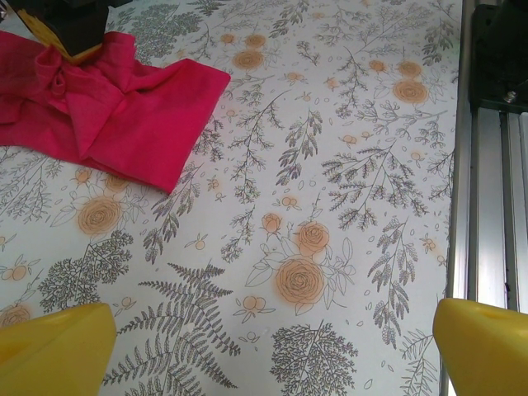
How close are the fingertips to the red cloth at x=124, y=117, distance-wise?
A) 29.2 centimeters
B) 43.6 centimeters
A

